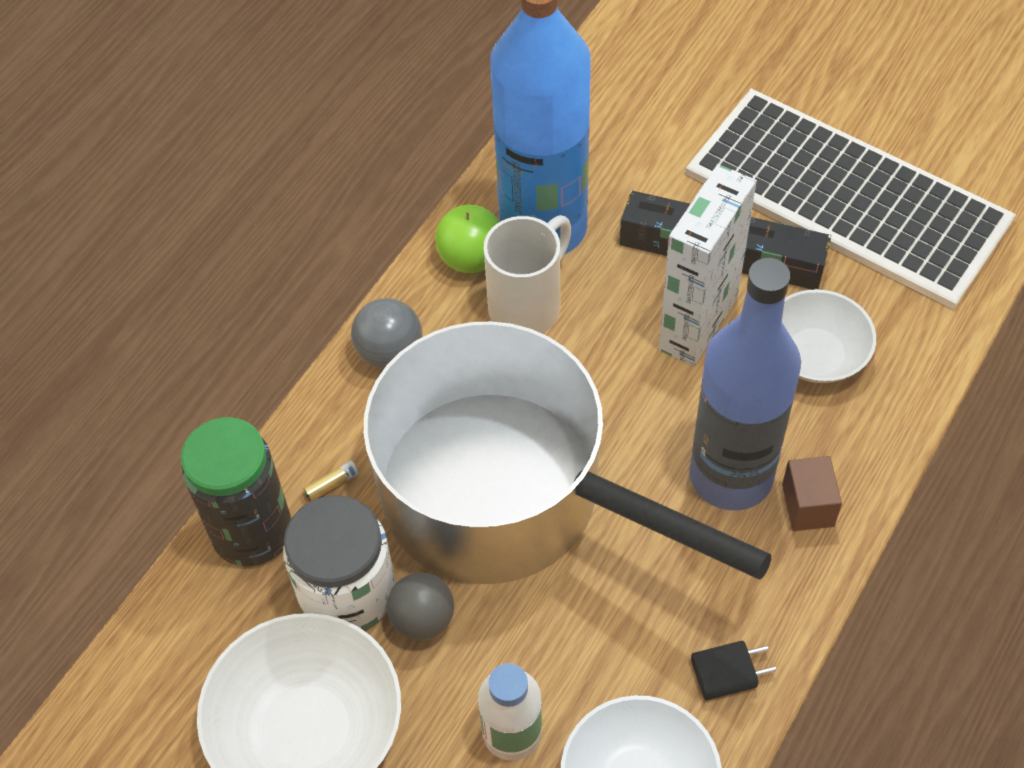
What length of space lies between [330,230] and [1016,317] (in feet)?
3.734

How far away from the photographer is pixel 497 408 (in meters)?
1.425

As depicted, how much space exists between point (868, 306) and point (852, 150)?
0.597ft

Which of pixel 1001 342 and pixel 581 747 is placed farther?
pixel 1001 342

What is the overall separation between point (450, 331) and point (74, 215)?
4.924 feet

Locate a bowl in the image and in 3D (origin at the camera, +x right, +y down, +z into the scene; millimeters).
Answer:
(300,698), at (-176, 261, 1280)

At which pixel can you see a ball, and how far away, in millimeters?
(420, 606), 1267 millimeters

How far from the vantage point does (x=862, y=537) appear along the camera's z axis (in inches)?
53.10

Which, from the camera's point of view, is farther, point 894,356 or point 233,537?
point 894,356

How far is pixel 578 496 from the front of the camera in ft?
4.191

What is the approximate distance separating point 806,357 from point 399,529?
42.1 cm

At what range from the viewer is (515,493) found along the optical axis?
4.518 ft

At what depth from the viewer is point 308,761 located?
4.104ft

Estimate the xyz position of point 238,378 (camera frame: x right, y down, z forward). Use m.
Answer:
(-0.437, -0.009, 2.460)

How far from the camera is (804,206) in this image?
1.525 metres

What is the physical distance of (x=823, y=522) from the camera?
4.411 feet

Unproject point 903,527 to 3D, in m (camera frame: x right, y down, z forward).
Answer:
(0.581, 0.213, 2.285)

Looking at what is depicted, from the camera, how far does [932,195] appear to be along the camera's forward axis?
1.532 metres

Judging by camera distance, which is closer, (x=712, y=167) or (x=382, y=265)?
(x=712, y=167)
